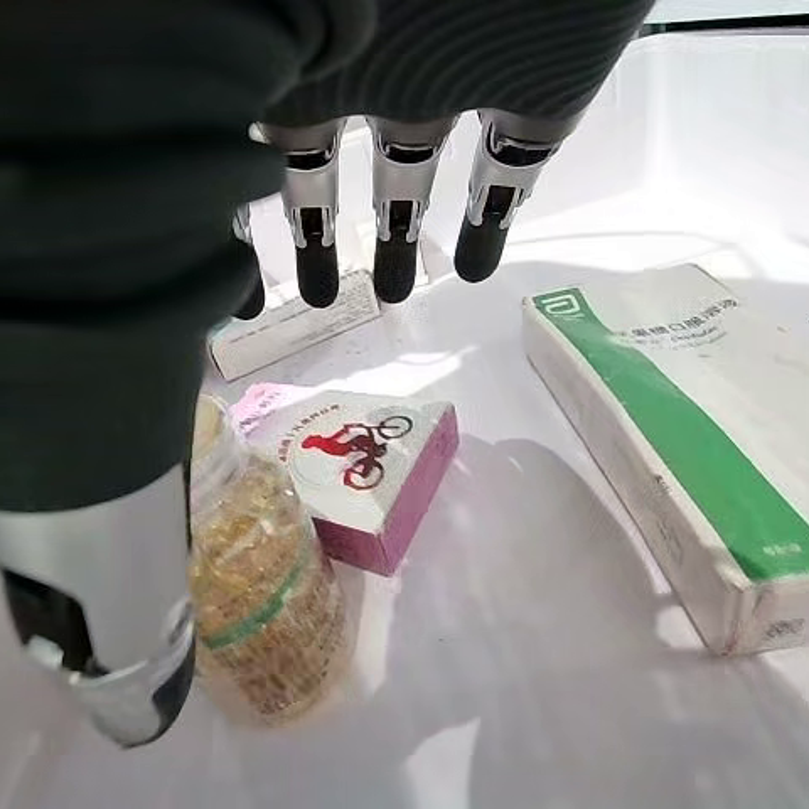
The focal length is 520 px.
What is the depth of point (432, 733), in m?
0.143
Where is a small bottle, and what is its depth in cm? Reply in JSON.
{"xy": [255, 597], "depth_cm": 13.9}
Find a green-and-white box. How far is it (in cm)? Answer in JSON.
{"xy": [695, 447], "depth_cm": 16.1}
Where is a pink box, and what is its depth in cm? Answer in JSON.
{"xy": [356, 466], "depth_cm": 19.9}
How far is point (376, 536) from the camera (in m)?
0.176
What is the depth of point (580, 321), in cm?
23.3
